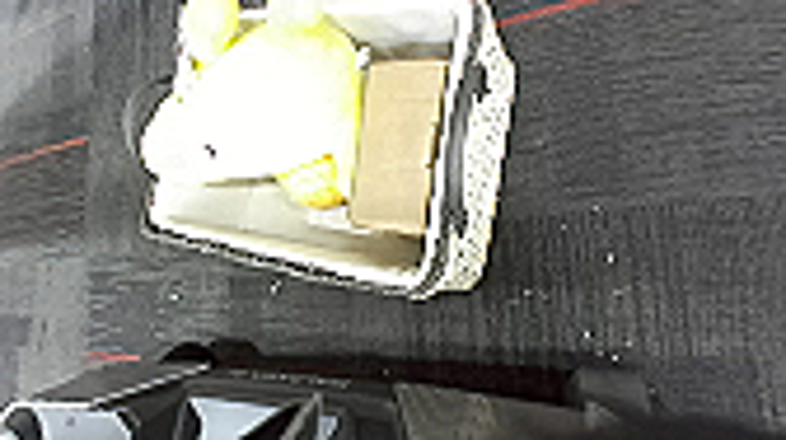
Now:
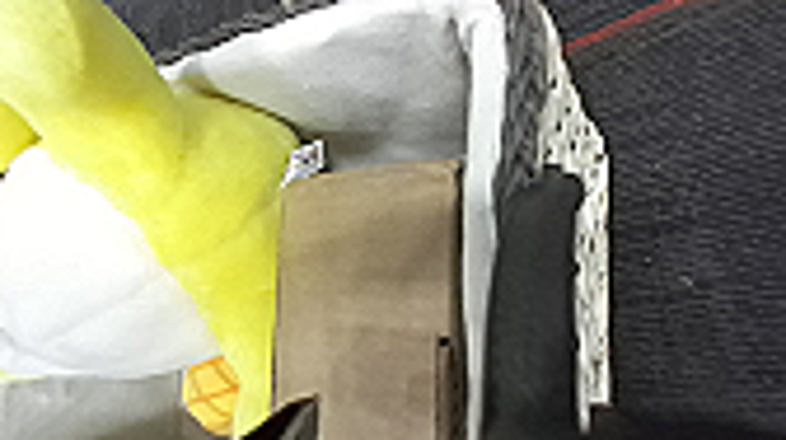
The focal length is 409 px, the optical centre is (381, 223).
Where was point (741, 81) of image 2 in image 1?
[577, 52]
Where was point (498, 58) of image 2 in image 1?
[465, 26]
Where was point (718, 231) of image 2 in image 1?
[553, 121]
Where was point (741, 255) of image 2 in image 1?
[560, 132]
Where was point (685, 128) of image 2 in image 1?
[550, 72]
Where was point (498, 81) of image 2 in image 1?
[466, 34]
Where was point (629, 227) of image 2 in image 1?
[518, 117]
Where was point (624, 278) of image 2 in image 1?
[511, 141]
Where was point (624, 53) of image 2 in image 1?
[532, 29]
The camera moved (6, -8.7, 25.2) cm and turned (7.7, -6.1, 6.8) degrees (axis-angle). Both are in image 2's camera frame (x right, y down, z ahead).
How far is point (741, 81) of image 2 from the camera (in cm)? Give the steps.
Match in image 1: (577, 52)
Lens distortion: small
With the camera's turn undone = (577, 52) rotated by (-7.7, 6.1, -6.8) degrees = (603, 82)
Disparity in x = 603 − 741 = -138 px
Pixels from centre = 603 − 381 = 222 px
Depth = (focal length × move right − pixels from centre × move ahead) ÷ disparity = (409 × 6 − 222 × 25.2) ÷ (-138) = (2454 − 5594.4) ÷ (-138) = -3140.4 ÷ (-138) = 22.8 cm
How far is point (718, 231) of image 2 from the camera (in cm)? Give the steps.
Match in image 1: (553, 121)
Lens distortion: small
With the camera's turn undone = (553, 121) rotated by (-7.7, 6.1, -6.8) degrees = (590, 152)
Disparity in x = 590 − 718 = -128 px
Pixels from centre = 590 − 381 = 209 px
Depth = (focal length × move right − pixels from centre × move ahead) ÷ disparity = (409 × 6 − 209 × 25.2) ÷ (-128) = (2454 − 5266.8) ÷ (-128) = -2812.8 ÷ (-128) = 22.0 cm
